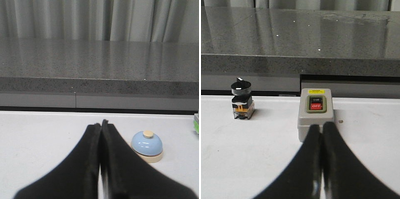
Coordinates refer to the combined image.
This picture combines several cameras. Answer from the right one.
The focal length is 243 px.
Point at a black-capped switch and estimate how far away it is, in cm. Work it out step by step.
Pixel: (243, 103)
Endpoints: (242, 78), (243, 118)
Apparent span = sqrt((243 - 242)^2 + (118 - 78)^2) = 40 px
Real span: about 7.5 cm
Depth = focal length * real span / apparent span = 243 * 7.5 / 40 = 45.6 cm
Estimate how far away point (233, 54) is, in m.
0.499
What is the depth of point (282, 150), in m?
0.381
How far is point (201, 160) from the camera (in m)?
0.359
